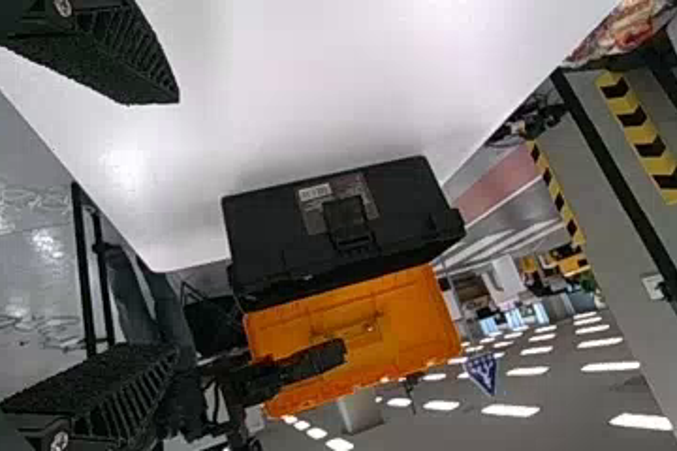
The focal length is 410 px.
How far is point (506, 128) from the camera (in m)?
2.466
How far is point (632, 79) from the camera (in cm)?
220.9
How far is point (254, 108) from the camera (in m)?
0.426
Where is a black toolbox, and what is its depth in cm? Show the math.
Location: (330, 230)
Edges: (232, 255), (451, 208)
Apparent span = √((451 − 232)² + (255 − 208)²) = 224 px
Actual span ≈ 32.7 cm
Depth = focal length × actual span ÷ apparent span = 410 × 32.7 ÷ 224 = 59.9 cm
